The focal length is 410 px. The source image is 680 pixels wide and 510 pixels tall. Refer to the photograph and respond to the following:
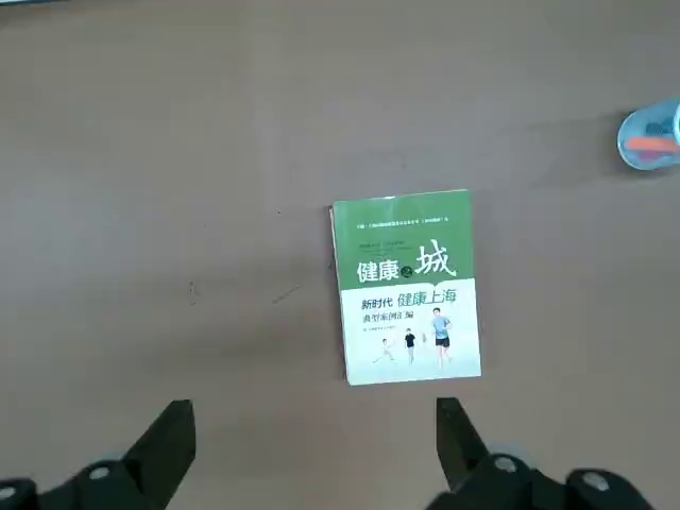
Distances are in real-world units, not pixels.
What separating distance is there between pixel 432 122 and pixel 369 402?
395 millimetres

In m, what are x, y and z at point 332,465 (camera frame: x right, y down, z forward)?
(-0.013, 0.300, 0.587)

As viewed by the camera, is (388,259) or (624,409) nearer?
(388,259)

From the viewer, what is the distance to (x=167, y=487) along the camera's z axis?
12.1cm

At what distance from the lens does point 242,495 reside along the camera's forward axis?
59.0cm

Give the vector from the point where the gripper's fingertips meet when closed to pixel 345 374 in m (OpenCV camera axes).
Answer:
(0.015, 0.110, 0.420)

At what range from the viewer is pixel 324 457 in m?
0.586

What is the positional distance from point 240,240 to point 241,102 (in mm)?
185

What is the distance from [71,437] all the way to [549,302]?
70.3 centimetres

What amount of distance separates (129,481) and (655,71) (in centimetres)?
71.5

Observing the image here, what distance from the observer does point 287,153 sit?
553mm

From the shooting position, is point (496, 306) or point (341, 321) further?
point (496, 306)

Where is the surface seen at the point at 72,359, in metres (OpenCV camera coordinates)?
(-0.378, 0.145, 0.575)

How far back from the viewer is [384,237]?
1.703ft

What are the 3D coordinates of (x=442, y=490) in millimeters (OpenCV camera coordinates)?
(146, 336, 588)

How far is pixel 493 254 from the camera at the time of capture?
56.4 centimetres

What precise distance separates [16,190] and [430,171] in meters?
0.564

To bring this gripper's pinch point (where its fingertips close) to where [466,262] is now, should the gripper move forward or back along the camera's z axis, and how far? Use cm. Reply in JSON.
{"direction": "forward", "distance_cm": 36.7}

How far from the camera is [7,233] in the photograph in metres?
0.560

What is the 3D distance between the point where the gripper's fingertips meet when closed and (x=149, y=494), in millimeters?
63

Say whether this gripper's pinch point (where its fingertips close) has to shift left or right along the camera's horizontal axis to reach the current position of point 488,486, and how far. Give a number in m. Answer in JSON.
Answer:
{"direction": "right", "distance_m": 0.040}

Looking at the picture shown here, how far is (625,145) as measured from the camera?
548 millimetres

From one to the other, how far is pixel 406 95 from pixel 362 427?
46.4 cm

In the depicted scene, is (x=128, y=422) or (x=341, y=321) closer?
(x=341, y=321)

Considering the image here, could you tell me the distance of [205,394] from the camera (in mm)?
579
